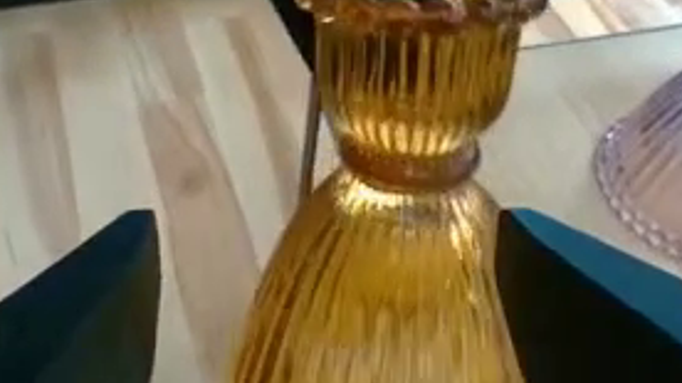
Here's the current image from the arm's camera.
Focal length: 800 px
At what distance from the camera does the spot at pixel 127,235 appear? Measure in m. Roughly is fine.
0.09 m.

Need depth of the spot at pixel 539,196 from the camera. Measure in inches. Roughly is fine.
11 in.

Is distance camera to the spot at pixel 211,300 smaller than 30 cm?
No.

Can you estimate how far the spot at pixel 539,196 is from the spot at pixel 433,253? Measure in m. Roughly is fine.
0.16 m.

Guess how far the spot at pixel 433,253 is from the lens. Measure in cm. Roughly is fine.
13 cm.

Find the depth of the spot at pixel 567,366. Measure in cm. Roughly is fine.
9 cm.

